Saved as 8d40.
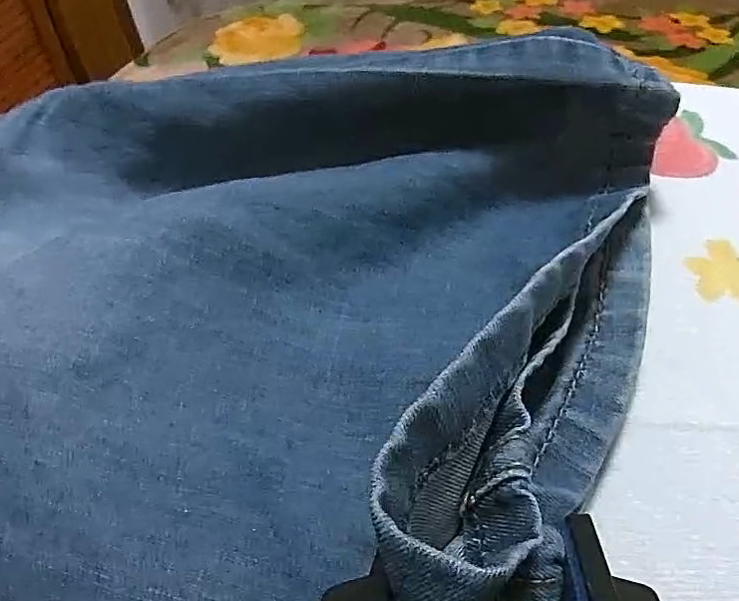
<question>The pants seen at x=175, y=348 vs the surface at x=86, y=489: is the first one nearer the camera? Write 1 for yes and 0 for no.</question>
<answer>0</answer>
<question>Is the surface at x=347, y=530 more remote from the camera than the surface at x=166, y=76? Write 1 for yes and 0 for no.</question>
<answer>0</answer>
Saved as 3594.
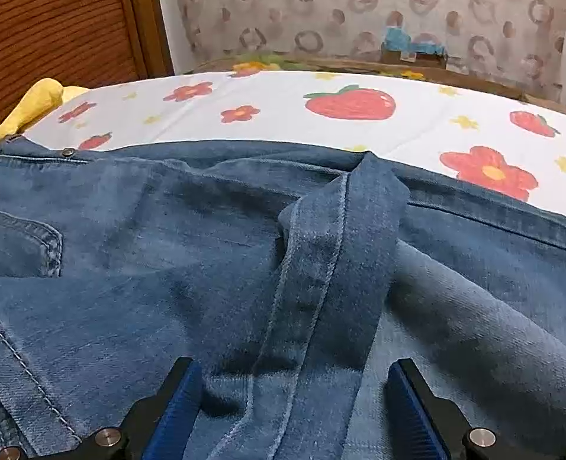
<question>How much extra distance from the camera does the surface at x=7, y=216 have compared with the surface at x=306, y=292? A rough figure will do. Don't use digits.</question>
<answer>Six centimetres.</answer>
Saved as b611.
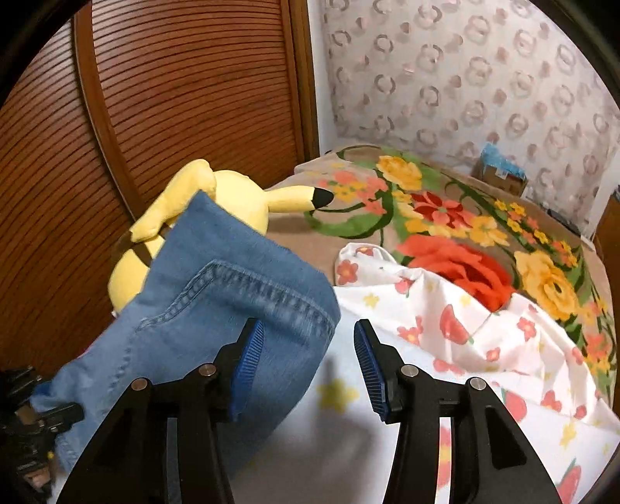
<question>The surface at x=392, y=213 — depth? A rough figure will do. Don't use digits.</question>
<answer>Sixty-six centimetres.</answer>
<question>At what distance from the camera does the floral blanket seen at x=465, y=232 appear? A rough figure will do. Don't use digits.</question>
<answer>Sixty centimetres.</answer>
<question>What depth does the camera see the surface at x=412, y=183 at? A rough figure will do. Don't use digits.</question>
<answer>Seventy-eight centimetres.</answer>
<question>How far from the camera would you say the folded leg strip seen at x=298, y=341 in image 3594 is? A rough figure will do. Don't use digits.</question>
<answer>Ten centimetres.</answer>
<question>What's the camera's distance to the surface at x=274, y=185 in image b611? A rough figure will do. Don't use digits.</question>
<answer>Eighty-four centimetres.</answer>
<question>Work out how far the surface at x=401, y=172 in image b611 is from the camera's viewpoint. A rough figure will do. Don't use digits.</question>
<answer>Eighty-two centimetres.</answer>
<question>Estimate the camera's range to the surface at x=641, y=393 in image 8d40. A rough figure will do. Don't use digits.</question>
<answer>Thirteen centimetres.</answer>
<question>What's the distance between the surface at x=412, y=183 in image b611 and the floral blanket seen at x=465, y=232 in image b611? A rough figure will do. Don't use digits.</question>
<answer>Twenty-eight centimetres.</answer>
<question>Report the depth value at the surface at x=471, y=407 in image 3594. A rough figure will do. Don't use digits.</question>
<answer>Nine centimetres.</answer>
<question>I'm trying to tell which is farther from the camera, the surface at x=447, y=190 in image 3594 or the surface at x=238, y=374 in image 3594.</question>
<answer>The surface at x=447, y=190 in image 3594.</answer>
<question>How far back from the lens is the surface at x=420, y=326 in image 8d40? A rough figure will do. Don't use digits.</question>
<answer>Fifteen centimetres.</answer>
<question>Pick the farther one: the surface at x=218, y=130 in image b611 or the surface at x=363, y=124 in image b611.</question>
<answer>The surface at x=363, y=124 in image b611.</answer>
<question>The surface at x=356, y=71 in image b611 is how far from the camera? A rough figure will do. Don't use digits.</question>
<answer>One hundred twenty-three centimetres.</answer>
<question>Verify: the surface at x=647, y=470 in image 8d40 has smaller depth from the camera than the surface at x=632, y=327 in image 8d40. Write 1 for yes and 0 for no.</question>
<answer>1</answer>
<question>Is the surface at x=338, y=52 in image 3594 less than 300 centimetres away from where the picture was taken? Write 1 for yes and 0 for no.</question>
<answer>1</answer>
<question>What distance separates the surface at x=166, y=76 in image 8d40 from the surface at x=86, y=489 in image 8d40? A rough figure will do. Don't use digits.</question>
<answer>One hundred twelve centimetres.</answer>
